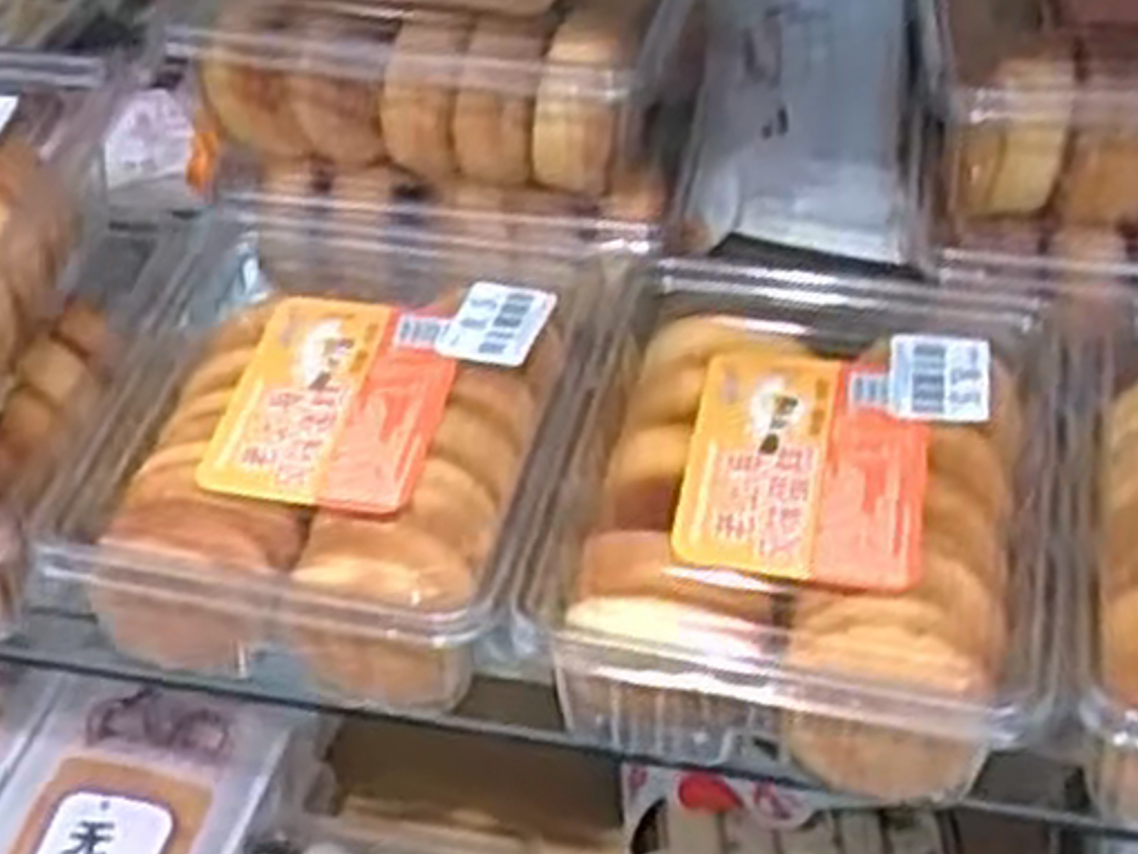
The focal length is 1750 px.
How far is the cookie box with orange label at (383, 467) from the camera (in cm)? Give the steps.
Edges: (75, 467), (559, 467)
Physical size ≈ 16.1 cm
Size in the image = 559 - 75 = 484 px
Depth = focal length × physical size / size in the image = 1750 × 16.1 / 484 = 58.2 cm
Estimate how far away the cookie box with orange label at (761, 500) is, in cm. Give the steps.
Edges: (521, 603), (1060, 607)
Physical size ≈ 17.0 cm
Size in the image = √((1060 - 521)² + (607 - 603)²) = 539 px
Depth = focal length × physical size / size in the image = 1750 × 17.0 / 539 = 55.2 cm
